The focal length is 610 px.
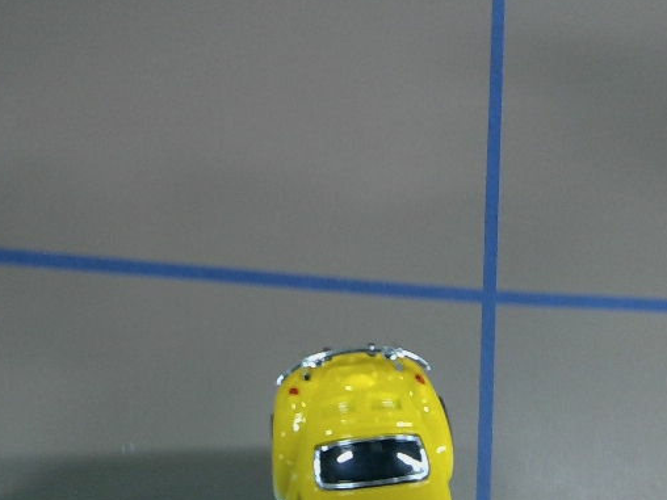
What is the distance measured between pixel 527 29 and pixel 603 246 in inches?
6.70

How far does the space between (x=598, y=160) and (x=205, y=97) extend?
0.946ft

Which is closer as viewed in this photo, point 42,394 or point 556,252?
point 42,394

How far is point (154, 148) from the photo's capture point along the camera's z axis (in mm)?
388

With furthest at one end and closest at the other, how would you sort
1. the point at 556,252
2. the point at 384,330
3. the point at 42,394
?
the point at 556,252
the point at 384,330
the point at 42,394

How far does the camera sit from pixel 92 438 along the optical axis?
1.187 feet

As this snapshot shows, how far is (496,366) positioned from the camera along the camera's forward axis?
0.417m

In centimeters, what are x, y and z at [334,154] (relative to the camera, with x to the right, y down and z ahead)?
(0.0, -6.5, 41.2)

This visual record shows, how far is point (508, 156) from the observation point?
43.7 cm

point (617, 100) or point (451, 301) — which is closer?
point (451, 301)

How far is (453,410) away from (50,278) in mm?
271

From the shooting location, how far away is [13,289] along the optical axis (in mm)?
362

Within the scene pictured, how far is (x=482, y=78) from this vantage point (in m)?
0.440

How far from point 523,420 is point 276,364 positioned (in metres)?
0.173

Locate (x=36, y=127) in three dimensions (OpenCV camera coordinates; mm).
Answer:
(-187, -77, 375)

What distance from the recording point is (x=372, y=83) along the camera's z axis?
1.387 feet

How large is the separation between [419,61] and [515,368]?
0.740 feet

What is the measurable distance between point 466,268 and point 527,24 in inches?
7.56

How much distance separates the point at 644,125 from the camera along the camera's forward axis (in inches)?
18.24

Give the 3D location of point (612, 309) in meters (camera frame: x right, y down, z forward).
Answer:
(0.200, 0.042, 0.440)

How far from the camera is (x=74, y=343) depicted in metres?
0.365

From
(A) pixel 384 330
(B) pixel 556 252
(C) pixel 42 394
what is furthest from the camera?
(B) pixel 556 252

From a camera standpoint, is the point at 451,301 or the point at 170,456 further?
the point at 451,301
